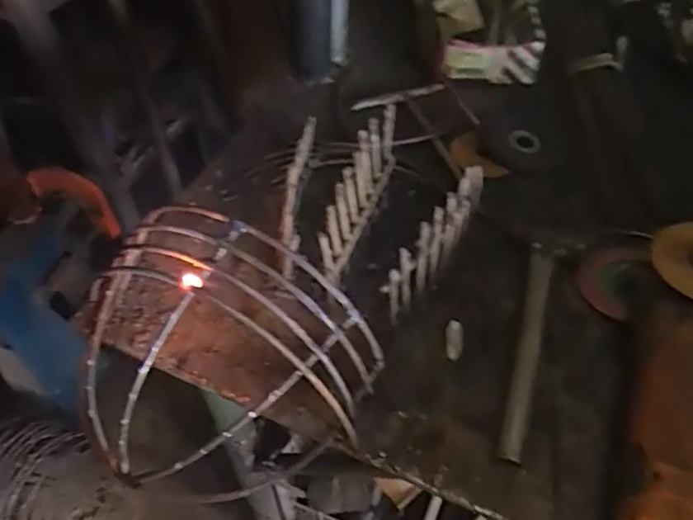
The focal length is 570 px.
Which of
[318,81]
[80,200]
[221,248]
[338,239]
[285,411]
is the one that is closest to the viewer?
[221,248]

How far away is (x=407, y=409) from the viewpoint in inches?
18.27

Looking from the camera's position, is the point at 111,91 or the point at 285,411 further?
the point at 111,91

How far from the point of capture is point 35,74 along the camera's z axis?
135.1 cm

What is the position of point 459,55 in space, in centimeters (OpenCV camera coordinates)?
(13.5, -24.4, 67.7)

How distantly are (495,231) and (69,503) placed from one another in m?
1.171

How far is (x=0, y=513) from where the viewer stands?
1.199 meters

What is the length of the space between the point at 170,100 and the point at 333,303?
49.98 inches

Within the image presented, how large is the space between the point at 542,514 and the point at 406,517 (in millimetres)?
711

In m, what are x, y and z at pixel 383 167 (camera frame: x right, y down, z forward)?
(0.036, -0.091, 0.558)

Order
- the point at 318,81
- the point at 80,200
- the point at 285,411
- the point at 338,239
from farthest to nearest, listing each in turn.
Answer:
the point at 80,200
the point at 318,81
the point at 338,239
the point at 285,411

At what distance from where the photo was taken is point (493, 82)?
72.4 centimetres

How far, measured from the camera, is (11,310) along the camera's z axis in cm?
125.9

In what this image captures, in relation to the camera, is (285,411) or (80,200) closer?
(285,411)

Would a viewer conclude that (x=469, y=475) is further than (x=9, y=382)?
No

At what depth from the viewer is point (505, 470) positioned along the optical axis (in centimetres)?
43.4

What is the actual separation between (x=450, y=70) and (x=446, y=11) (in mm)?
204

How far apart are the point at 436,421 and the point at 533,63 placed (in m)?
0.471

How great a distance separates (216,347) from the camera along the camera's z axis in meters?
0.491

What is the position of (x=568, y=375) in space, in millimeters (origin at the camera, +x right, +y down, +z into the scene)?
(189, 98, 483)

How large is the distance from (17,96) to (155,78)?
1.088ft

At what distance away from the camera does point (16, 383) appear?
132.5 centimetres

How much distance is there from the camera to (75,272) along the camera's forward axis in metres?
1.374
